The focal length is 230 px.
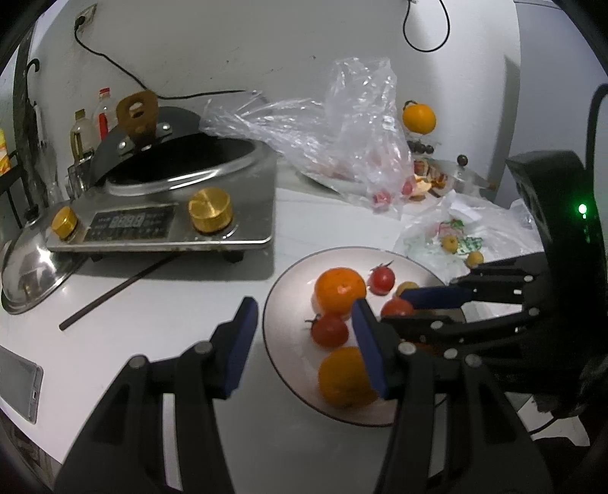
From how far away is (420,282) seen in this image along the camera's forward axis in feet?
0.703

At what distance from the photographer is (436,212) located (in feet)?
0.945

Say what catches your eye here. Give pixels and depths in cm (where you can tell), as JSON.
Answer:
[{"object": "pot lid", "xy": [30, 274]}, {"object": "dark wok", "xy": [184, 158], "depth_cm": 27.8}, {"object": "dark stick", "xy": [118, 289], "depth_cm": 21.0}]

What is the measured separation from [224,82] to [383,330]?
0.641m

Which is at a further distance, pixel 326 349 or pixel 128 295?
pixel 128 295

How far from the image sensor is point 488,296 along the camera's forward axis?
12.8 centimetres

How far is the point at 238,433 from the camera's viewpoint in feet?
0.386

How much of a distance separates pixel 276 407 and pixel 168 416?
8.5 cm

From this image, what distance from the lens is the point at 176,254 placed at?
0.266 m

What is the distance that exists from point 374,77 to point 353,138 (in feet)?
0.412

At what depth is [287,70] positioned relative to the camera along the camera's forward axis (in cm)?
48.0

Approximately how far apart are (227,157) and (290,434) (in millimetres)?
319

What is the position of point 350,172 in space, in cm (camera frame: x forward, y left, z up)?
(38.0, -8.3, 12.5)

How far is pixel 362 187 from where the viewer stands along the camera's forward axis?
384mm

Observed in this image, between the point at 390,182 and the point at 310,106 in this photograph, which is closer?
the point at 390,182

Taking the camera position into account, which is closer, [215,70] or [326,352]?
[326,352]

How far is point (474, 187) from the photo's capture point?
1.301 ft

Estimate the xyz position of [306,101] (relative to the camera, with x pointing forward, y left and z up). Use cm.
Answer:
(41.7, -0.8, 29.9)
